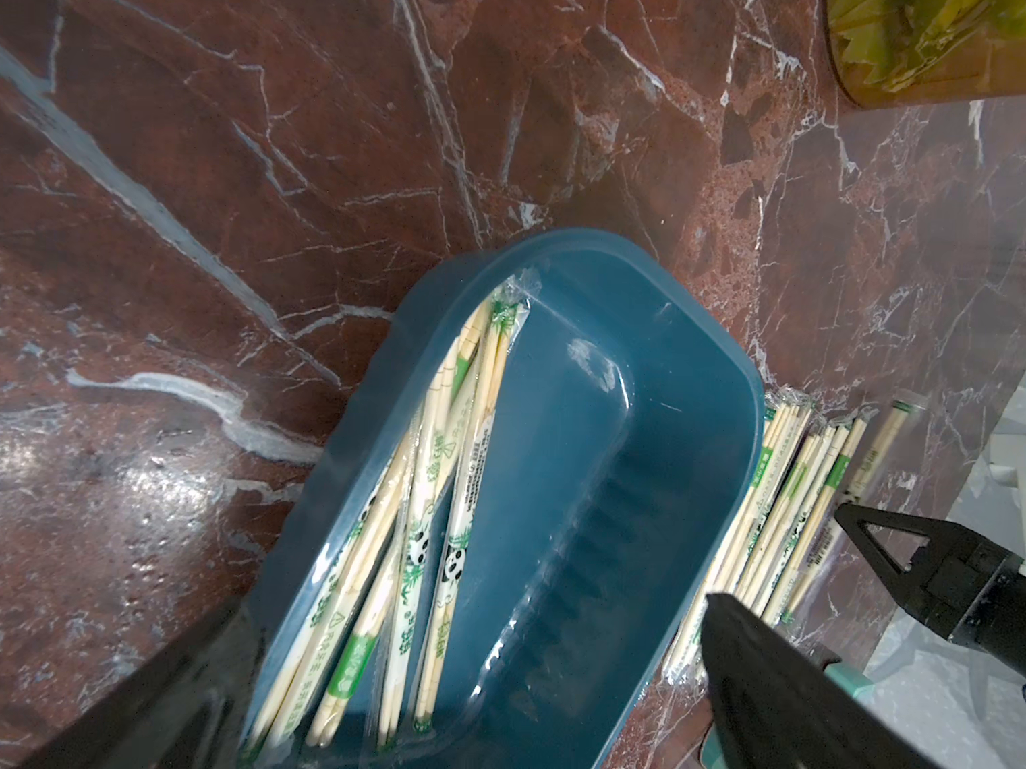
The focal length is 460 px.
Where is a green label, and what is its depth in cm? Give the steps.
Location: (345, 680)
Edge pixels: (337, 697), (365, 635)
Size in the image = sqrt((365 - 337)**2 + (697 - 635)**2) = 68 px
Real size ~ 2.7 cm
Depth = focal length * real size / size in the image = 460 * 2.7 / 68 = 18.3 cm
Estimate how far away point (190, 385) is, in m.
0.14
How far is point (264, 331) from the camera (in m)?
0.15
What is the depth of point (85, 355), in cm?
13.0
